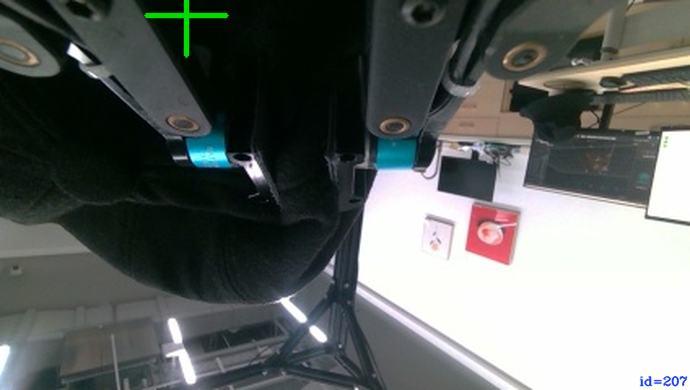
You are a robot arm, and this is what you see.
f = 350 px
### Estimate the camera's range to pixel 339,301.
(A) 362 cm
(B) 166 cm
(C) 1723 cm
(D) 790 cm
B

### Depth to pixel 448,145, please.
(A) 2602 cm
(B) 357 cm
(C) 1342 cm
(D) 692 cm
B

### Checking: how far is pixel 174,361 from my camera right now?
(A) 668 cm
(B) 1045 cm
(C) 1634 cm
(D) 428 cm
D

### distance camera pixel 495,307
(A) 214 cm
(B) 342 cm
B

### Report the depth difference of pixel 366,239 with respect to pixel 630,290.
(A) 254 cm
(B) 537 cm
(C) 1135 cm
A

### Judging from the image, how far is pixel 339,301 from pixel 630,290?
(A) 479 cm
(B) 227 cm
B

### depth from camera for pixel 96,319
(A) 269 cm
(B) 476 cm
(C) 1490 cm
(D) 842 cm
B

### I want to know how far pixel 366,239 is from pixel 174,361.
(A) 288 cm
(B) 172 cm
A

